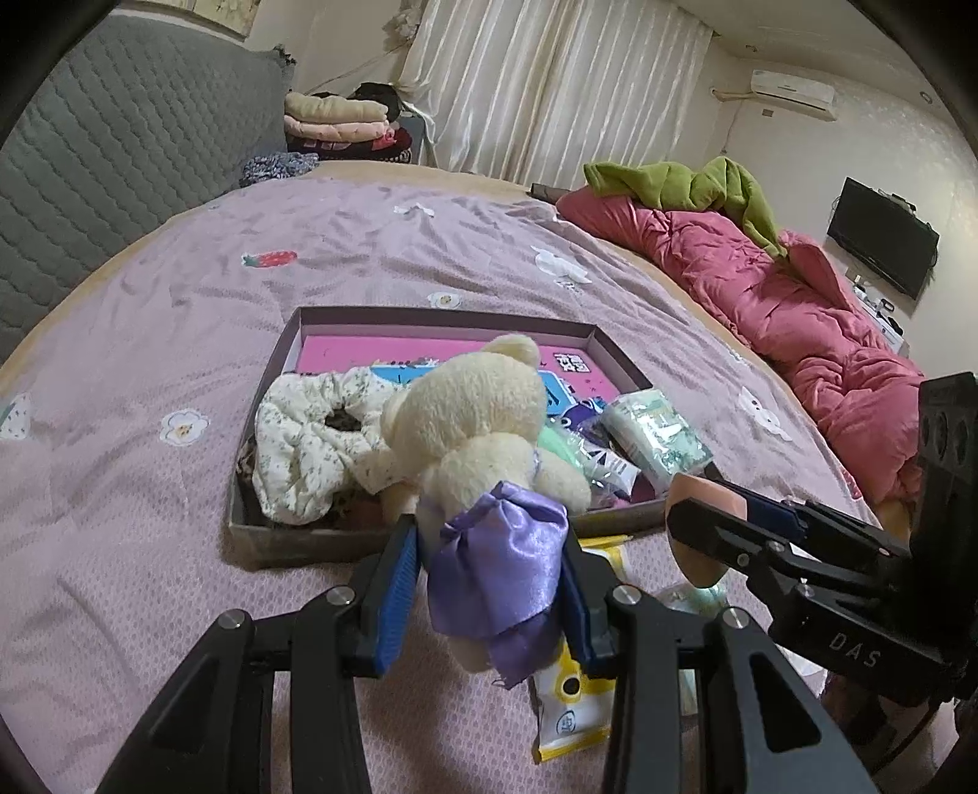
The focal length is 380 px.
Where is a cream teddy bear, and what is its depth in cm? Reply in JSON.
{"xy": [463, 428], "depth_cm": 11.3}
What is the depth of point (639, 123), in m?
2.057
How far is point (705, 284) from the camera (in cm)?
73.7
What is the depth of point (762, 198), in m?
0.736
